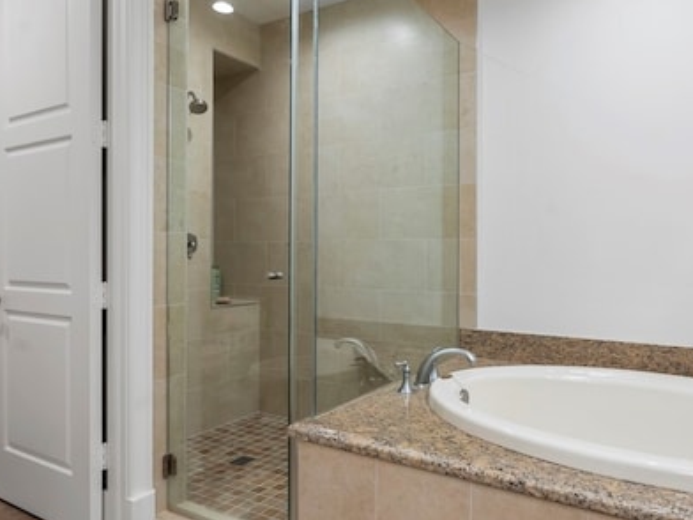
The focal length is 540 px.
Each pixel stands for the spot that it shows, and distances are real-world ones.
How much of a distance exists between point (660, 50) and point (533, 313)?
1.23 metres

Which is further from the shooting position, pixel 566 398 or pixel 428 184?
pixel 428 184

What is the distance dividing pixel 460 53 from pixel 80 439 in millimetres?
2267

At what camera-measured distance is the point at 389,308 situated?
2.28 metres

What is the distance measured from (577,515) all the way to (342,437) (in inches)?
25.1

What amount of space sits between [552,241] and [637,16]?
0.99m

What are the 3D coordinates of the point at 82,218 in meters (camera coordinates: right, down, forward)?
(-0.89, -0.14, 1.95)

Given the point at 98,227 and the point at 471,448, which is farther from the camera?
the point at 98,227

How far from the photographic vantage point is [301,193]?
1843 millimetres

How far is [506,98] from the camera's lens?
2.46m

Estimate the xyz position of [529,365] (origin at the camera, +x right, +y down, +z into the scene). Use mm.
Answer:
(798, 456, 2294)

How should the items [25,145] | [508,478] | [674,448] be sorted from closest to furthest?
1. [508,478]
2. [674,448]
3. [25,145]

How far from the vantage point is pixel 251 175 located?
2132 millimetres

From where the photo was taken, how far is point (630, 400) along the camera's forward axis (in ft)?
6.37

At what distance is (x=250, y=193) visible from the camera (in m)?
2.10

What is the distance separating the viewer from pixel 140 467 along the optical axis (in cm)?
199

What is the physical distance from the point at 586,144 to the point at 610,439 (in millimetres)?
1213

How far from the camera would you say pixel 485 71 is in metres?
2.52

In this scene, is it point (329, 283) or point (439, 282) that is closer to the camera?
point (329, 283)

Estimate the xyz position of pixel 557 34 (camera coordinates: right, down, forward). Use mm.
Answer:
(944, -1005, 2316)

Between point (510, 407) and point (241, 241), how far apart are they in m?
1.24

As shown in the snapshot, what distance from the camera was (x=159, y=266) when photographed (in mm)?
2017

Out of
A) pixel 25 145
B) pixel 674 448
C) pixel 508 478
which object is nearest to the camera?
pixel 508 478
